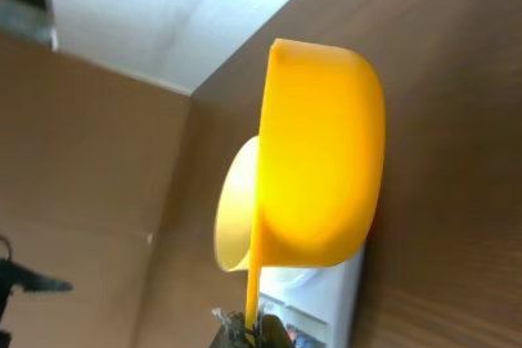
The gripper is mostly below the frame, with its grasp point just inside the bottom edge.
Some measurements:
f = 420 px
In the direction the fingers point, how far is the yellow plastic scoop ahead of the jaws? A rough figure will do. 1 inch.
Tell me whether the yellow plastic scoop sits left of the fingers. (Y/N) N.
Quick one: in the hand's frame, is the yellow plastic scoop up or down from the tool line, and how far? A rough figure will do. 1 inch up.
